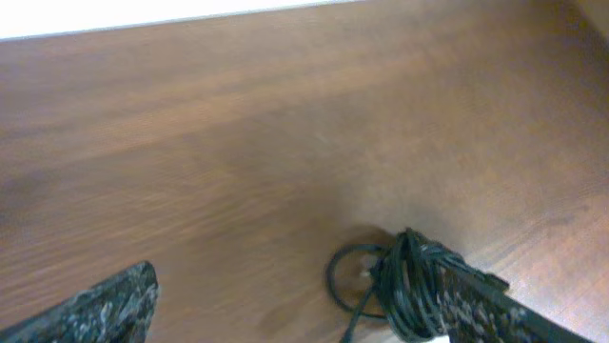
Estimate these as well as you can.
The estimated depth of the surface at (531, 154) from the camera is 45.9 centimeters.
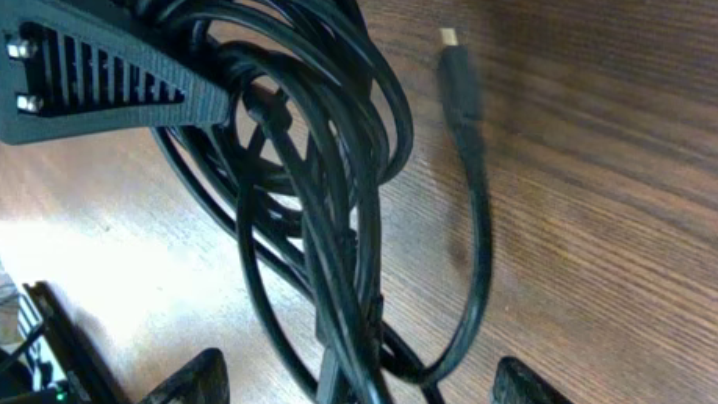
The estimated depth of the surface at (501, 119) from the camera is 19.3 centimeters.
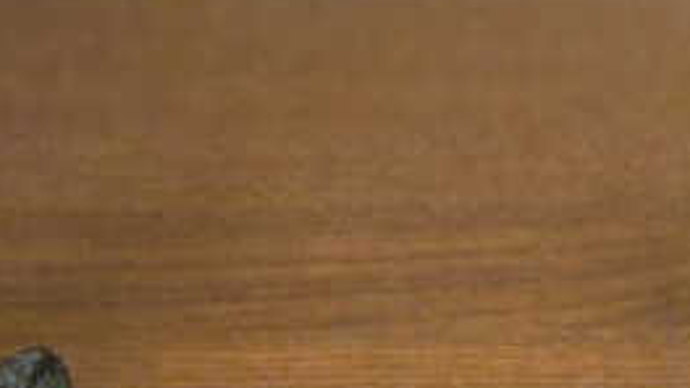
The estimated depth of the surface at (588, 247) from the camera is 27.6 centimeters.
